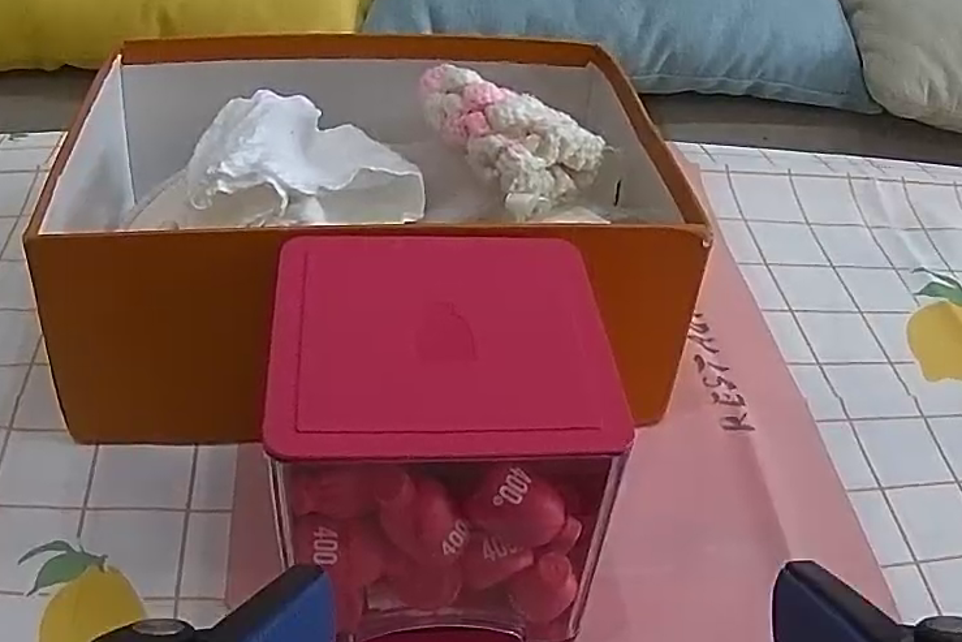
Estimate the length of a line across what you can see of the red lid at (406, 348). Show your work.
True size ≈ 11.6 cm
Opposite edges: (271, 348), (611, 348)
Apparent size = 611 - 271 = 340 px
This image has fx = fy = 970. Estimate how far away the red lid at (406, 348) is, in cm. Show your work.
Depth = focal length · true size / apparent size = 970 · 11.6 / 340 = 33.1 cm
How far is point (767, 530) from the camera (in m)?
0.433
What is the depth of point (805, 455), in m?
0.475
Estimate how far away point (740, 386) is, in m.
0.508
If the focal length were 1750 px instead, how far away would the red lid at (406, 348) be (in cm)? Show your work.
Depth = focal length · true size / apparent size = 1750 · 11.6 / 340 = 59.7 cm
